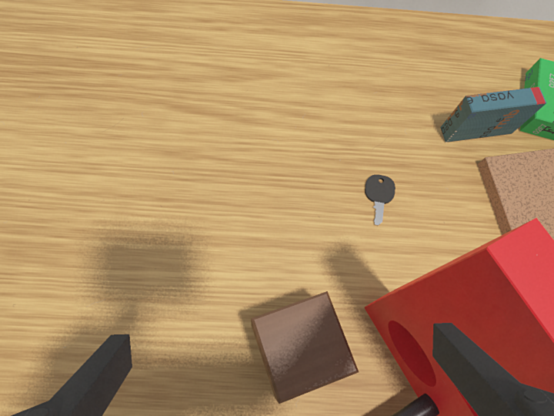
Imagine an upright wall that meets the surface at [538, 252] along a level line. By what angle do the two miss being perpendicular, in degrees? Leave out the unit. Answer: 0
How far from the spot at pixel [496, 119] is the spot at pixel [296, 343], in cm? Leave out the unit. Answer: 22.4
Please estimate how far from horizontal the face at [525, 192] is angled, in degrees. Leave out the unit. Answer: 0
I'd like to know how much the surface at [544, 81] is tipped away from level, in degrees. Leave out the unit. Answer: 0
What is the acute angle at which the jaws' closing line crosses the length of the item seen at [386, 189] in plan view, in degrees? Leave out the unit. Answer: 78
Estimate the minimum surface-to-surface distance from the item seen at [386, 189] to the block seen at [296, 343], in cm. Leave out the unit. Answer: 7.1
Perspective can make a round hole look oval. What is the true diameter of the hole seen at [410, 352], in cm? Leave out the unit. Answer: 4.2
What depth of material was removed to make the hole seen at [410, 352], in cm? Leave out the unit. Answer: 1.3
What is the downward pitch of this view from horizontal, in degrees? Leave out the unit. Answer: 70
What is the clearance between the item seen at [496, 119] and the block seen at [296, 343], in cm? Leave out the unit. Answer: 16.6
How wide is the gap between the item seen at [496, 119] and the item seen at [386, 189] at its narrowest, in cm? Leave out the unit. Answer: 5.8
